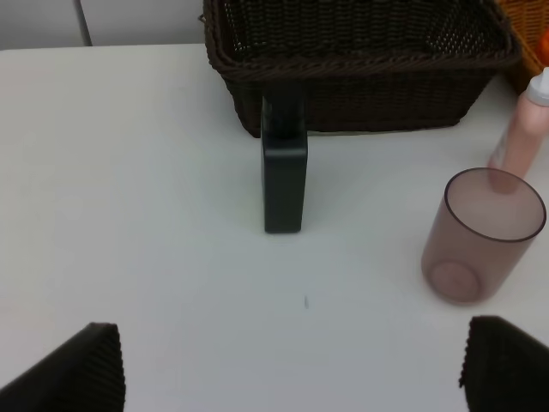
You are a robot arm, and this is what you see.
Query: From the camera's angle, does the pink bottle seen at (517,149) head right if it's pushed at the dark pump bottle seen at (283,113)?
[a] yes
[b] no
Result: [b]
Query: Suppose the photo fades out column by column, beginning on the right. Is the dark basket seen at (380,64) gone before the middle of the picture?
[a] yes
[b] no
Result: [a]
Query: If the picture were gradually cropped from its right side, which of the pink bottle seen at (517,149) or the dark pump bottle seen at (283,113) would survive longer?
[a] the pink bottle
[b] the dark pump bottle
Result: [b]
